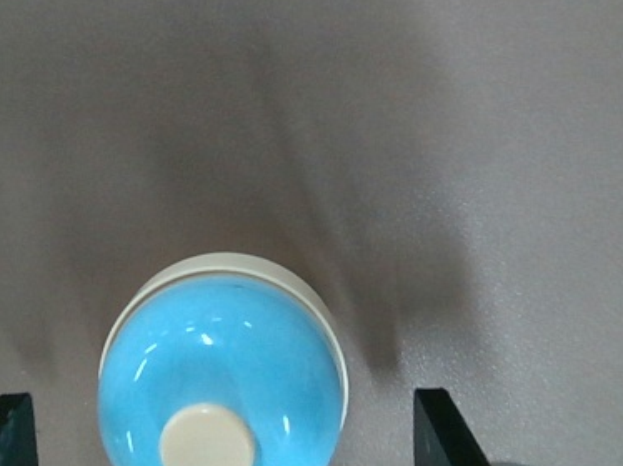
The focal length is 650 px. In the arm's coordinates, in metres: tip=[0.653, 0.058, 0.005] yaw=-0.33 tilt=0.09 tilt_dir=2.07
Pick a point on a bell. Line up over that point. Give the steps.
Bell: pixel (222, 398)
Spot straight below the gripper: (224, 401)
Error right in the picture ≈ 0.003 m
Error up in the picture ≈ 0.013 m
Picture right, in the arm's axes = (cos(yaw), sin(yaw)) = (cos(-0.33), sin(-0.33)) = (0.946, -0.324)
Picture up, in the arm's axes = (-sin(yaw), cos(yaw)) = (0.324, 0.946)
Move = error right × picture right + error up × picture up = 0.003 × (0.946, -0.324) + 0.013 × (0.324, 0.946) = (0.007, 0.011) m
Target = tip + move = (0.653, 0.058) + (0.007, 0.011) = (0.660, 0.069) m
Length of the move = √(0.007² + 0.011²) = 0.013 m
Lined up already (within 0.02 m)? 0.013 < 0.02, so yes
